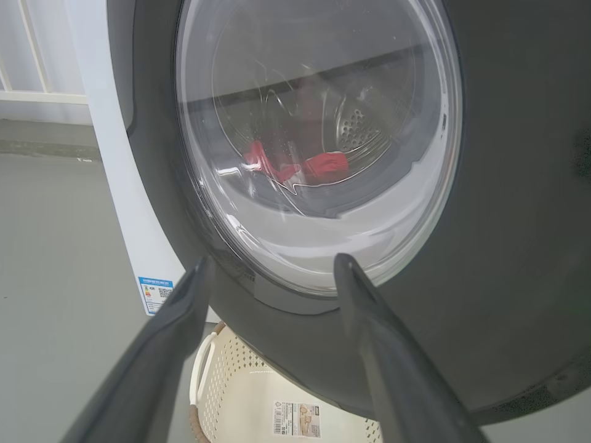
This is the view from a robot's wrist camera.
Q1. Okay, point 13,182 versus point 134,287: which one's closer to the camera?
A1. Point 134,287.

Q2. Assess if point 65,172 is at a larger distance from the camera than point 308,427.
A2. Yes.

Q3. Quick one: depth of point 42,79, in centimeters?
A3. 107.0 centimetres.

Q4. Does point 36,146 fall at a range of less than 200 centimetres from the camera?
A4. Yes.

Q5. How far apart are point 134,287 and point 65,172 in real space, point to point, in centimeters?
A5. 73.8 centimetres.

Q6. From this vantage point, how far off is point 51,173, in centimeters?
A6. 106.7 centimetres.

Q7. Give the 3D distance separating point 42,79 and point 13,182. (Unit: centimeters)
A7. 43.0 centimetres.

